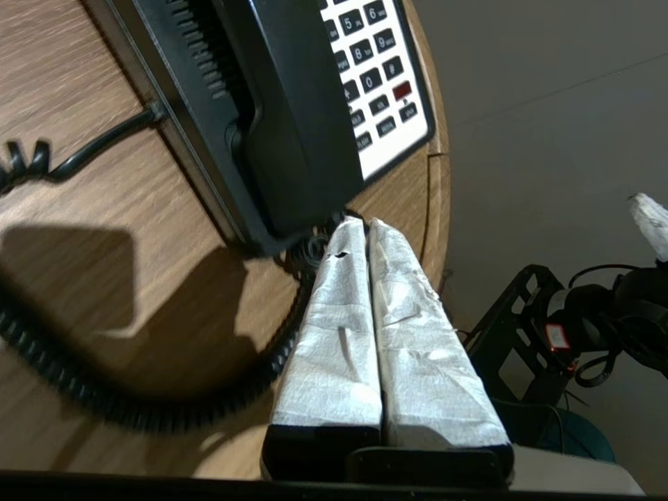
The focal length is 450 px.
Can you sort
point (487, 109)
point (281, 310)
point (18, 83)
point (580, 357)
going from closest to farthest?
point (18, 83)
point (281, 310)
point (580, 357)
point (487, 109)

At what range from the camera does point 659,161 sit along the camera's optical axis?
0.704 m

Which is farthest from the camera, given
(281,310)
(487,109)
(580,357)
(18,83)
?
(487,109)

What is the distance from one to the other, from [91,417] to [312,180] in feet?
0.475

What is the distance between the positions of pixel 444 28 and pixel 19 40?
0.738 meters

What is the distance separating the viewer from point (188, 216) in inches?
9.06

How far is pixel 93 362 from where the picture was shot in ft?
0.650

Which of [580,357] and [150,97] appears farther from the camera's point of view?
[580,357]

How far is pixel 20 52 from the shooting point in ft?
0.611

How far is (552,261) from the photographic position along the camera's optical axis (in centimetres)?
94.4

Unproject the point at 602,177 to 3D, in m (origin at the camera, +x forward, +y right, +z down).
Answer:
(0.773, 0.451, -0.124)

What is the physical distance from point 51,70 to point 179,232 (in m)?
0.089

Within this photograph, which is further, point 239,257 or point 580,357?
point 580,357

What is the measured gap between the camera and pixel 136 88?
0.211 m

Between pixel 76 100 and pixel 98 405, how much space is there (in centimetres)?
13.5

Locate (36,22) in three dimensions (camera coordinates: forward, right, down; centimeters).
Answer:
(19.1, -12.8, -9.8)

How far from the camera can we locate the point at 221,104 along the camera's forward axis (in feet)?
0.650

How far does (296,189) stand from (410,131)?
10.5cm

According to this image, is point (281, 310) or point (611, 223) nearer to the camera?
point (281, 310)

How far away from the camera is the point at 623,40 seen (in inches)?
25.09

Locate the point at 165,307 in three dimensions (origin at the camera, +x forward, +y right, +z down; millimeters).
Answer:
(219, -83, 28)

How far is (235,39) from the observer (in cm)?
17.4

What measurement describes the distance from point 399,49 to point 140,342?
211 mm
